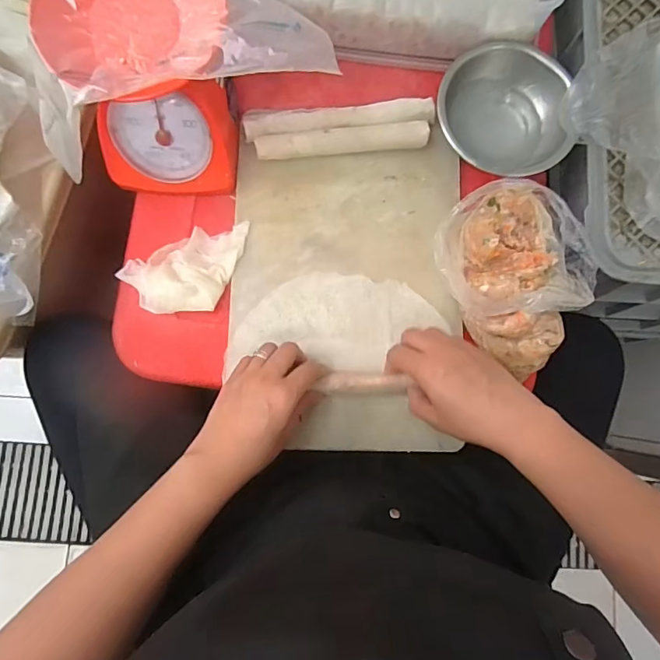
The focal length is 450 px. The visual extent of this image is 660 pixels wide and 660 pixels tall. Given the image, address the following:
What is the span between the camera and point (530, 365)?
467 millimetres

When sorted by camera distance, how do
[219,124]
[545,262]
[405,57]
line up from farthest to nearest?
[405,57] > [219,124] > [545,262]

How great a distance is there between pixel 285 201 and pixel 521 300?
0.281 meters

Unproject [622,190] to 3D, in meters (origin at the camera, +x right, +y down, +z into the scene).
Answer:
(0.319, -0.153, 0.497)

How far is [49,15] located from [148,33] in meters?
0.084

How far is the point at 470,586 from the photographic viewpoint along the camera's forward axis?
239mm

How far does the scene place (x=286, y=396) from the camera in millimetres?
408

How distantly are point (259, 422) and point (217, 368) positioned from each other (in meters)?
0.125

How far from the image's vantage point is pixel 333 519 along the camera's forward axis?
37.1cm

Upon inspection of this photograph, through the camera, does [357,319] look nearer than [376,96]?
Yes

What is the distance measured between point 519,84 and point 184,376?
52.0cm

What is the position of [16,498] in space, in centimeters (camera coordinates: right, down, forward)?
(-72.5, 39.0, 105.3)

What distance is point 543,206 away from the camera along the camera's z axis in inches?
17.95

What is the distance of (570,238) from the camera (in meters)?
0.459

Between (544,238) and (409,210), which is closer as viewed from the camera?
(544,238)

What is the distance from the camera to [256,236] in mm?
521

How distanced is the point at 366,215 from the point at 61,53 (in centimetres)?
32.5

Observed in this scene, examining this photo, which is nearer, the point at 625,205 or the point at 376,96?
the point at 625,205

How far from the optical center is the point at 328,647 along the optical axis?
192 millimetres

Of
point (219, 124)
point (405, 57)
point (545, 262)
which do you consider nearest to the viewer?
point (545, 262)

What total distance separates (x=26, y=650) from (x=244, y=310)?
0.329m

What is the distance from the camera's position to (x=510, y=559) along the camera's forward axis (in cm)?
46.2

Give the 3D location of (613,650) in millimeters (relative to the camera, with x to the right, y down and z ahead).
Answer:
(142, 160, 227)
